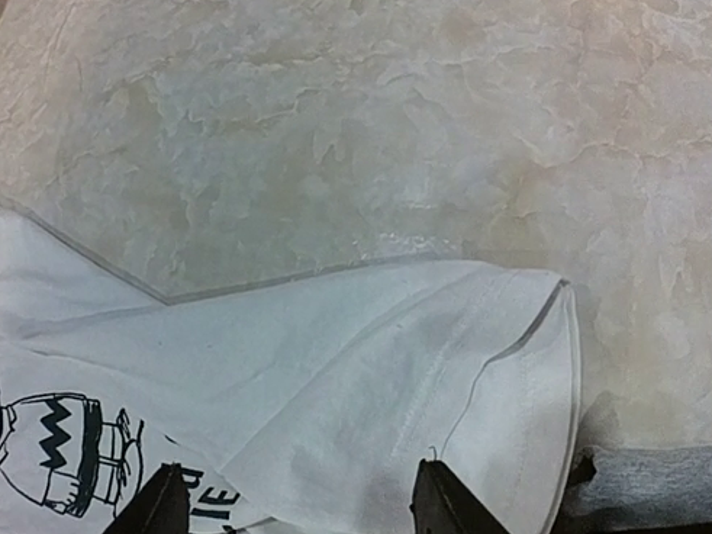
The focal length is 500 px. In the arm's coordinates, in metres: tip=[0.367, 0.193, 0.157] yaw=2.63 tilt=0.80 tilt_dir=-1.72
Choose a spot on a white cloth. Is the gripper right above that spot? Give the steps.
White cloth: at (300, 396)
Where the gripper would land: (402, 429)
Offset right in the picture ≈ -0.050 m
Offset up in the picture ≈ 0.018 m
Picture right, in the arm's axes = (cos(yaw), sin(yaw)) = (cos(2.63), sin(2.63)) = (-0.872, 0.490)
Picture up, in the arm's axes = (-sin(yaw), cos(yaw)) = (-0.490, -0.872)
Move = offset right × picture right + offset up × picture up = -0.050 × (-0.872, 0.490) + 0.018 × (-0.490, -0.872) = (0.035, -0.040) m
Goal = tip + move = (0.367, 0.193) + (0.035, -0.040) = (0.402, 0.153) m
Distance to move = √(0.035² + (-0.040)²) = 0.053 m
Lined up (within 0.02 m)? 0.053 ≥ 0.02, so no
